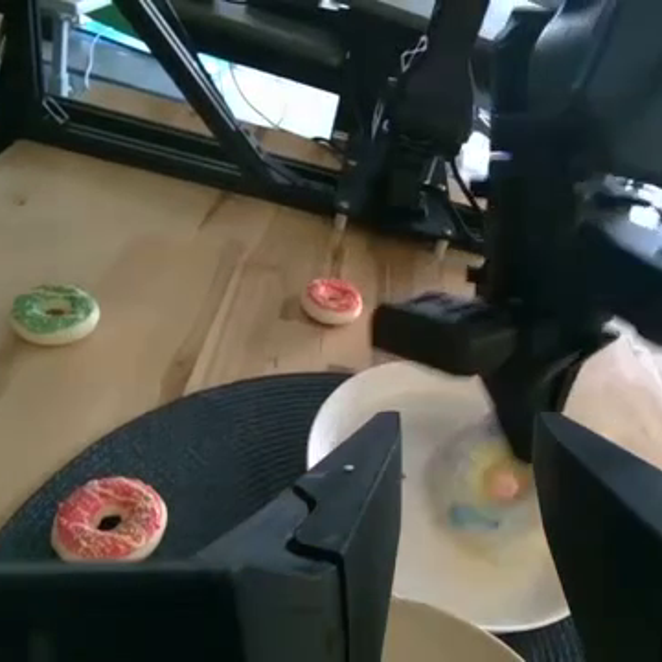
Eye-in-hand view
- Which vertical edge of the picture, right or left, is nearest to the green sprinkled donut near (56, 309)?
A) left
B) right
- A) left
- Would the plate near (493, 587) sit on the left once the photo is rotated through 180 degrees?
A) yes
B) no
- A) yes
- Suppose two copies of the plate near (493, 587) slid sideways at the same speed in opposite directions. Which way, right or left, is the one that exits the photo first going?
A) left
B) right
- B) right
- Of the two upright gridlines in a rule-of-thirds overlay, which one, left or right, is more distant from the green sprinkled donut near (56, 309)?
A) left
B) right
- B) right
